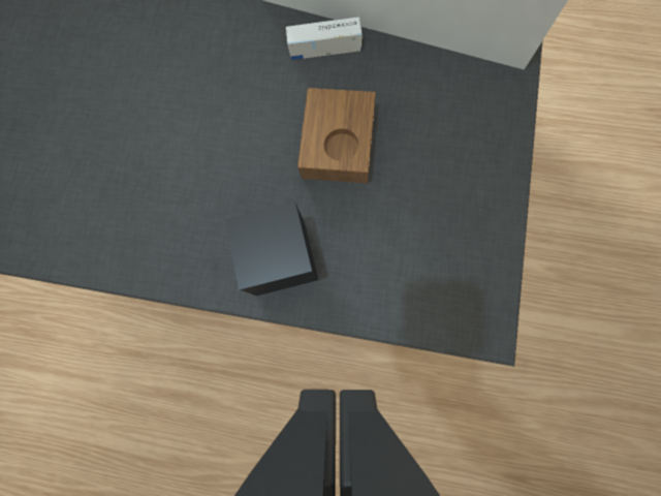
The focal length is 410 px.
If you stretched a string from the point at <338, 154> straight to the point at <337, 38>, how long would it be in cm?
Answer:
9.1cm
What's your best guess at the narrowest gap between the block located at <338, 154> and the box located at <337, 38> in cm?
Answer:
4.0cm
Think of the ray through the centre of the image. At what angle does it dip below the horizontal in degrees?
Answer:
78°
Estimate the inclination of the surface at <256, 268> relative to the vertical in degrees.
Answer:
90°
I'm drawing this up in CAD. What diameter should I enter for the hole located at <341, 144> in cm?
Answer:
2.5cm
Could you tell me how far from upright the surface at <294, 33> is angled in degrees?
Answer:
90°
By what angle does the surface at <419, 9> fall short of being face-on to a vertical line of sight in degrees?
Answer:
90°
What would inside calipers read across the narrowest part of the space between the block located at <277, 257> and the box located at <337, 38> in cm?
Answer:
13.3cm
